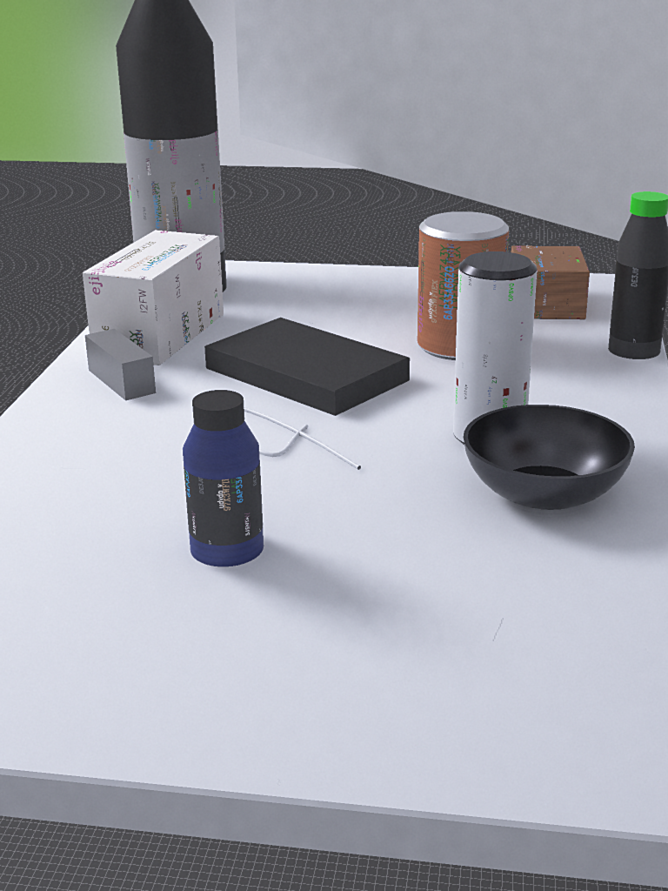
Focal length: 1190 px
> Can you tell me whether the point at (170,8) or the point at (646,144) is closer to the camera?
the point at (170,8)
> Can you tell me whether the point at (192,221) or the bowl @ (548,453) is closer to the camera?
the bowl @ (548,453)
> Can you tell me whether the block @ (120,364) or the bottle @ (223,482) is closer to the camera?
the bottle
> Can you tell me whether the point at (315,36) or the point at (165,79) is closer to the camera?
the point at (165,79)
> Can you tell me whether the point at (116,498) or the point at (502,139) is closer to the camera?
the point at (116,498)
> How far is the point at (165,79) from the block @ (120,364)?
~29.0 centimeters
